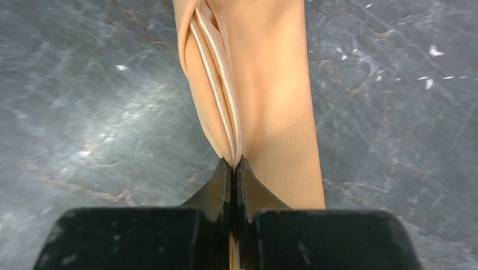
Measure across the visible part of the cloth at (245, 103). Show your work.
Real size ~ 7.3 cm
Edges: (197, 109), (310, 97)
Apparent size = sqrt((310 - 197)**2 + (109 - 97)**2) = 114 px
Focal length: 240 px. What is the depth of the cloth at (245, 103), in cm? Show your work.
Depth = focal length * real size / apparent size = 240 * 7.3 / 114 = 15.4 cm
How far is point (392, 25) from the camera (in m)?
0.180
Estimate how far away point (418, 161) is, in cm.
18.4
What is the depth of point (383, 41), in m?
0.179
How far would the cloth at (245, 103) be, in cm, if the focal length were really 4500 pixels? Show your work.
Depth = focal length * real size / apparent size = 4500 * 7.3 / 114 = 288.2 cm
